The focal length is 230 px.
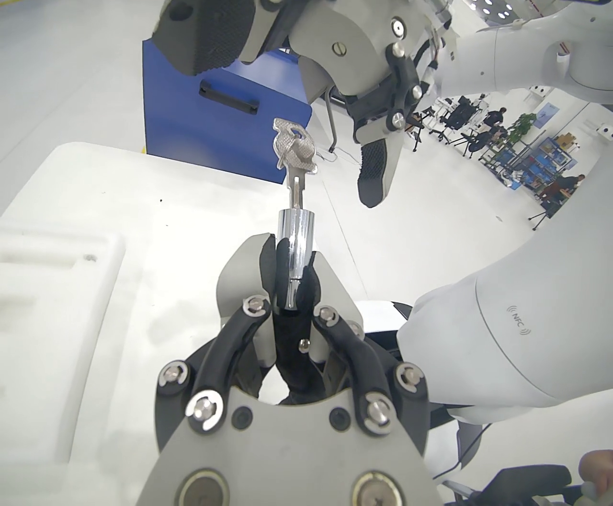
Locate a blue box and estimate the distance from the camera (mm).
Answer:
[225,120], 582 mm

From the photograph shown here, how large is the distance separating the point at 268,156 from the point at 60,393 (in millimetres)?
646

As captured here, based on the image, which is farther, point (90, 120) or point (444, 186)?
point (444, 186)

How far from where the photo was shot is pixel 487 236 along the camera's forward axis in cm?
292.2

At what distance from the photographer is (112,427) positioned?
24.8 centimetres

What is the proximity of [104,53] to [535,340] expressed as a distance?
11.819 feet

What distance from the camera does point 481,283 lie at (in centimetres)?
34.5

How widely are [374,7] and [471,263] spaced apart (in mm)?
2832

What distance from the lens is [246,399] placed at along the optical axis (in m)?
0.063

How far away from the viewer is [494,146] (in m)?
4.962

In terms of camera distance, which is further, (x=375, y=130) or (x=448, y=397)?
(x=448, y=397)

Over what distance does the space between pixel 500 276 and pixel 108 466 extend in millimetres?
553

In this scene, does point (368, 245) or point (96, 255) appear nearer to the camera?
point (96, 255)

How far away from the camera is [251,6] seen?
0.313ft

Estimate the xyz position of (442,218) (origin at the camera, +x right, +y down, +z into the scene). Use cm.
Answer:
(178.8, -46.3, 269.4)

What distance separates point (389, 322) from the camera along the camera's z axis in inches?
33.98

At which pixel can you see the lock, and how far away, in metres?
(296,239), 0.117 metres

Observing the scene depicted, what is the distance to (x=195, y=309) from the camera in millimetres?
374

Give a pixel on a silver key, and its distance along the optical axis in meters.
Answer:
(294, 155), 0.130 meters

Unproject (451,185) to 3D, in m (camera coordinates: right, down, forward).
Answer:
(2.587, -1.171, 3.646)
